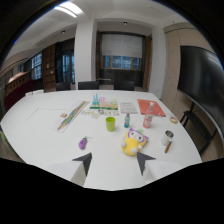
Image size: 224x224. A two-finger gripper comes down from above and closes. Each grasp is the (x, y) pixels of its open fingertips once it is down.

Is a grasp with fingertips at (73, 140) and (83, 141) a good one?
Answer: No

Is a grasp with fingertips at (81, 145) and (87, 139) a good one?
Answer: No

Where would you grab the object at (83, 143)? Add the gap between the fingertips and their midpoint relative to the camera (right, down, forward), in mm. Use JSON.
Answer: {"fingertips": [[77, 143], [88, 144]], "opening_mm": 73, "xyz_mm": [-188, 204, 517]}

